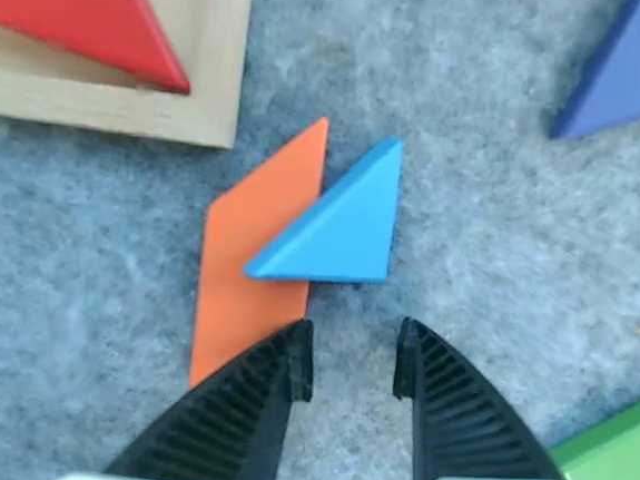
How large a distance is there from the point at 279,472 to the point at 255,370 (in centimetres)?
4.4

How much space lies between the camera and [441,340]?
0.363 ft

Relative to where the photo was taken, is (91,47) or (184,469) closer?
(184,469)

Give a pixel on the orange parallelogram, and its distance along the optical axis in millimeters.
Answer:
[259, 213], 116 millimeters

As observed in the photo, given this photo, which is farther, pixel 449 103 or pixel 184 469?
pixel 449 103

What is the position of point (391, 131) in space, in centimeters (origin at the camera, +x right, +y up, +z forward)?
(1.7, 2.6, 12.1)

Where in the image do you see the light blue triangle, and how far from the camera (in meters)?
(337, 236), 0.109 meters

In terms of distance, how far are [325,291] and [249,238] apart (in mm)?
24

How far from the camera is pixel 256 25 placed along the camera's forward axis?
0.119 m

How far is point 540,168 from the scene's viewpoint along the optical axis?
0.402 ft

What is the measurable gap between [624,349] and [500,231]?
46mm

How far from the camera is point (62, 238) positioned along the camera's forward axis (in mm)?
125

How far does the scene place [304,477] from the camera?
0.429ft

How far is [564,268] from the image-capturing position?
125 mm

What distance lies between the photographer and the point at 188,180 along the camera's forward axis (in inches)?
4.85

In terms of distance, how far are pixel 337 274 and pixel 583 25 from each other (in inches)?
3.35

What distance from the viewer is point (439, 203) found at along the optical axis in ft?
0.404

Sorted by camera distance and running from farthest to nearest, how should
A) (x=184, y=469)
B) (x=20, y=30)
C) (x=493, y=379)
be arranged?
1. (x=493, y=379)
2. (x=20, y=30)
3. (x=184, y=469)

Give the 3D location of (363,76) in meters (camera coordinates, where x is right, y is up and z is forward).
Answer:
(0.010, 0.039, 0.120)
